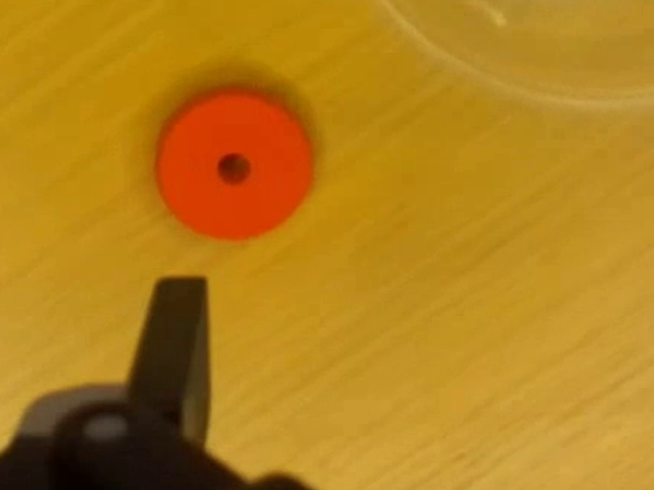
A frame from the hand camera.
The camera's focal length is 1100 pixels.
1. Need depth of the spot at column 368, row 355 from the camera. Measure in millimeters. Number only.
292
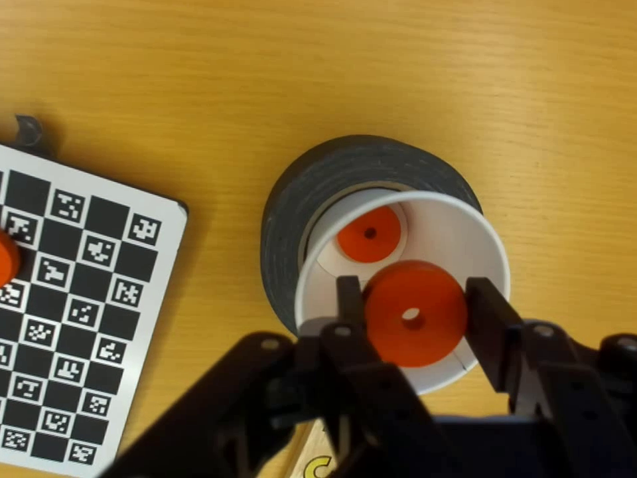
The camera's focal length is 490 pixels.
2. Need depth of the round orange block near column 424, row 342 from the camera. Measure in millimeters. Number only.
164
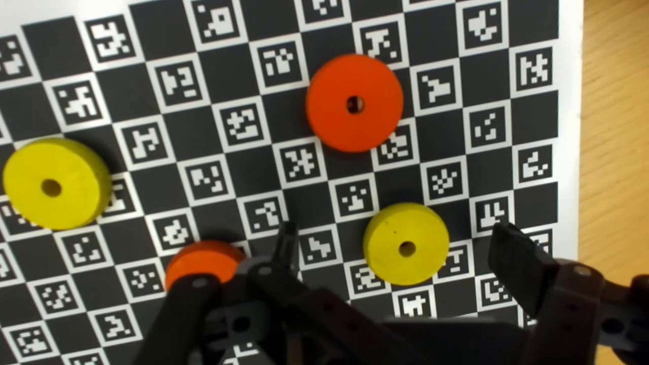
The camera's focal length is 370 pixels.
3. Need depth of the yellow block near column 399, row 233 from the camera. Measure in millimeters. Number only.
157
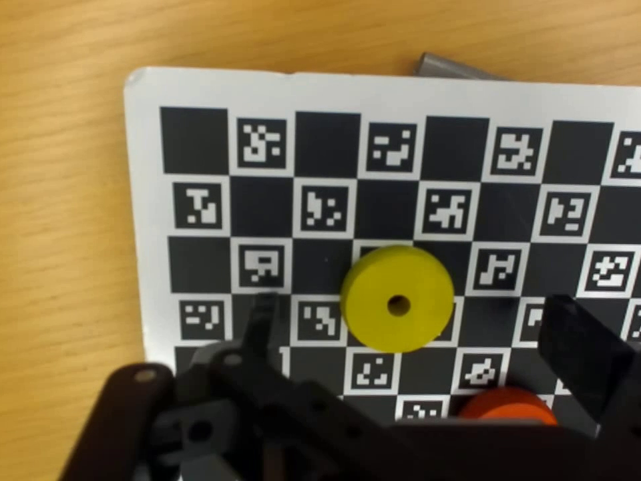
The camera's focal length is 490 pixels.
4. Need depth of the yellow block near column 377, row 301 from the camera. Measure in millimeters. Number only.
157
